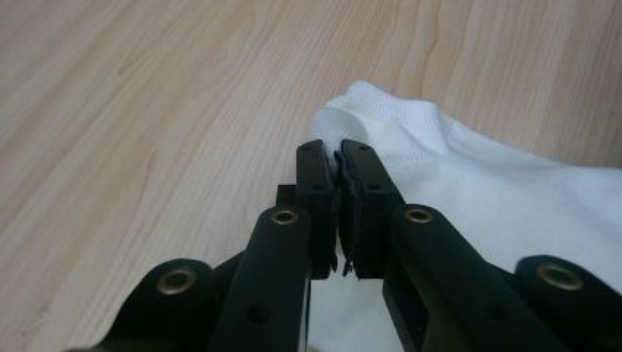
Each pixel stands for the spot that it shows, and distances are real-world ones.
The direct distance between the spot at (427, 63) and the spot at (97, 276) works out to 9 in.
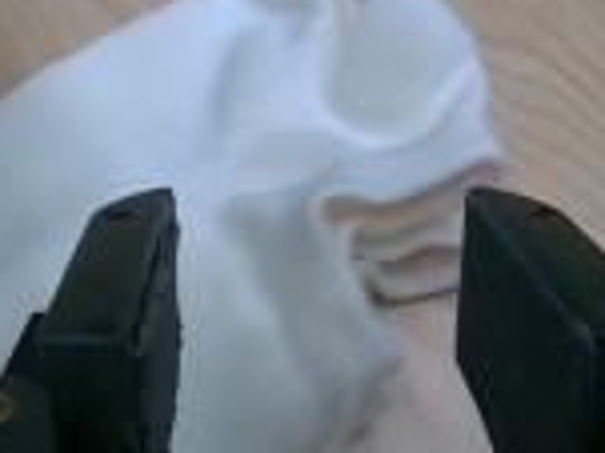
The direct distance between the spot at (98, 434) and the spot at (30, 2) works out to 5 in.
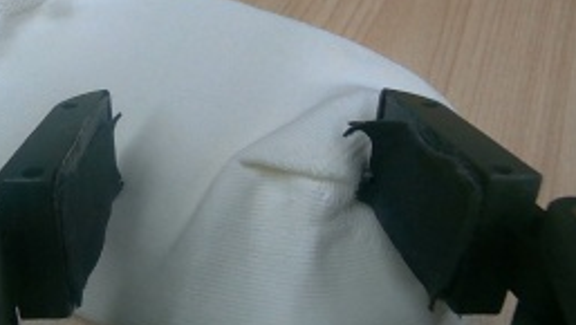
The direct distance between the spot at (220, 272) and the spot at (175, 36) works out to 2 in.
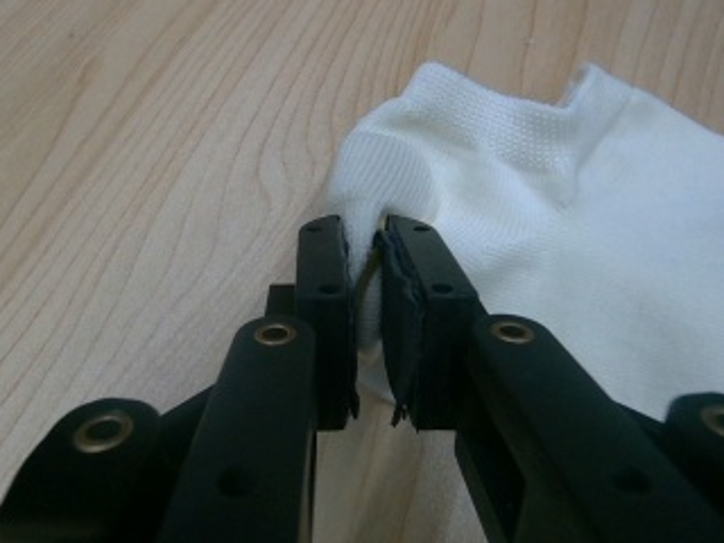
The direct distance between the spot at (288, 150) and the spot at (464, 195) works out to 2 in.
